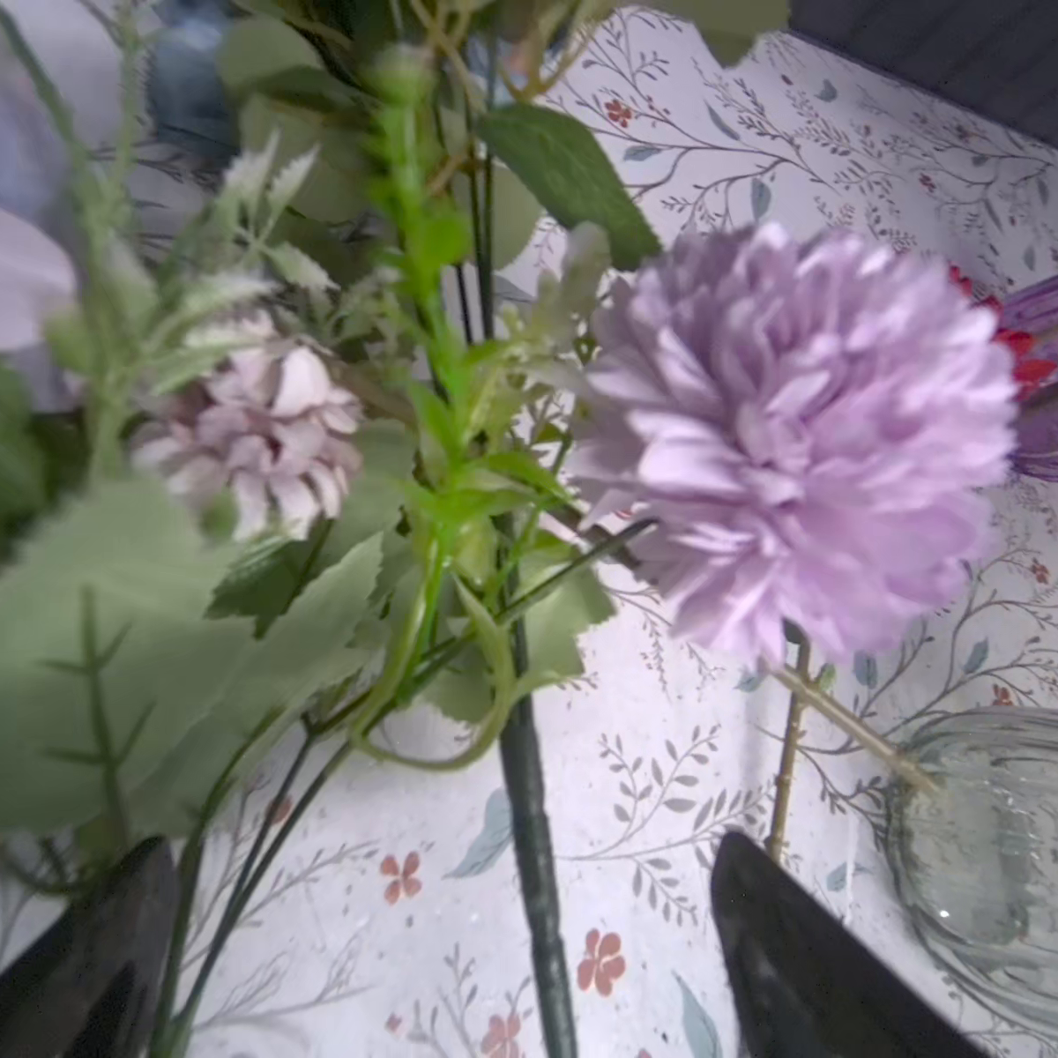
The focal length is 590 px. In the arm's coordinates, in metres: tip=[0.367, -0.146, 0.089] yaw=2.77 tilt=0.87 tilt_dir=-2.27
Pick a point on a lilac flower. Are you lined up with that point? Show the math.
Lilac flower: pixel (801, 402)
Where the gripper would land, going straight down: (336, 825)
Error right in the image ≈ 0.028 m
Error up in the image ≈ 0.054 m
Image right, in the arm's axes = (cos(yaw), sin(yaw)) = (cos(2.77), sin(2.77)) = (-0.932, 0.363)
Image up, in the arm's axes = (-sin(yaw), cos(yaw)) = (-0.363, -0.932)
Move = error right · image right + error up · image up = 0.028 · (-0.932, 0.363) + 0.054 · (-0.363, -0.932) = (-0.046, -0.040) m
Goal = tip + move = (0.367, -0.146) + (-0.046, -0.040) = (0.321, -0.186) m
Length of the move = √((-0.046)² + (-0.040)²) = 0.061 m
Lined up (within 0.02 m)? 0.061 ≥ 0.02, so no
